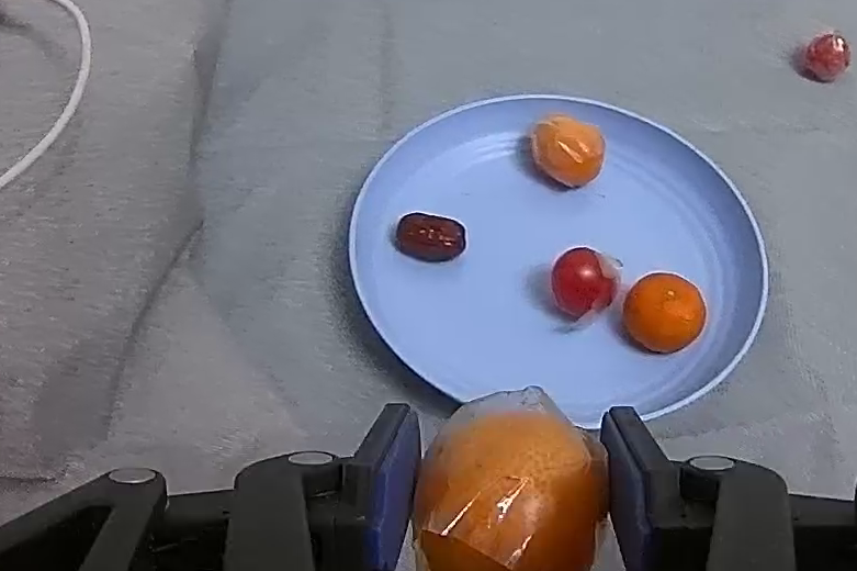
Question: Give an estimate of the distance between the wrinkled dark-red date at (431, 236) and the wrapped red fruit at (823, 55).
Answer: roughly 11.3 in

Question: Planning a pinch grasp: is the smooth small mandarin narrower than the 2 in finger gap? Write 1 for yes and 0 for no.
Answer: 1

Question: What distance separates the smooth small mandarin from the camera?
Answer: roughly 13.9 in

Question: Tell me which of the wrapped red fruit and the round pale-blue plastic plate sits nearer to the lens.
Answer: the round pale-blue plastic plate

